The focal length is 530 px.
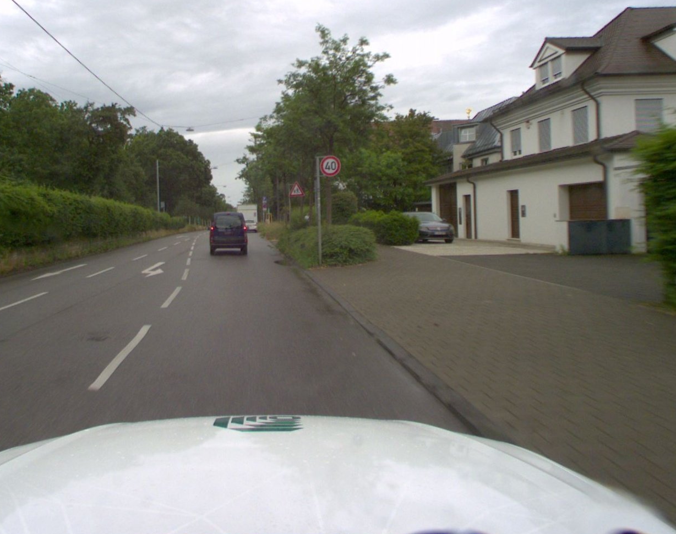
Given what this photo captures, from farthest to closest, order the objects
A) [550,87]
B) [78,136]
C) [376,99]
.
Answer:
[78,136] > [550,87] > [376,99]

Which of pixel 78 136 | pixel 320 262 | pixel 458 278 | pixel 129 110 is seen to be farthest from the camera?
pixel 129 110

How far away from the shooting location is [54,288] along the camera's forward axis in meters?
11.3

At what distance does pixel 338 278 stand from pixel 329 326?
510 cm

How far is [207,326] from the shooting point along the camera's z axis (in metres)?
7.44

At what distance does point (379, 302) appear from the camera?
9.10 meters

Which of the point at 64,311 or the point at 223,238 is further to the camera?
the point at 223,238

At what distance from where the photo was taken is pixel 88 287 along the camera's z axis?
38.0 feet

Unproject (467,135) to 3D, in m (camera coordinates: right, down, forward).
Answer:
(9.52, -10.07, 42.43)

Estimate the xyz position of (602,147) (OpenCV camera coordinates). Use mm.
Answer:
(8178, -3822, 18344)

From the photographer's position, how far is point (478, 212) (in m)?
28.6

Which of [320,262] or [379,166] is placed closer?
[320,262]

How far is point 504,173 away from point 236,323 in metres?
20.7

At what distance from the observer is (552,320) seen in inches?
285

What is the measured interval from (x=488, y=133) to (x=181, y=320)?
35.0 m

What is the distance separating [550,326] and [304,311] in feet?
11.5

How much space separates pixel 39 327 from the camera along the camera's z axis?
724 centimetres

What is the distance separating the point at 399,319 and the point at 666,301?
3.67m

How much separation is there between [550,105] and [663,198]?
57.7 feet

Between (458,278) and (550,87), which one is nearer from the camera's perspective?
(458,278)

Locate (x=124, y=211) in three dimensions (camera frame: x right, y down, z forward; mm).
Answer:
(-13335, -3312, 31250)

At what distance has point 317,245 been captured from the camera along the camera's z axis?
16237mm

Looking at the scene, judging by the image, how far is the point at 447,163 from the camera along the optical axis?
147ft
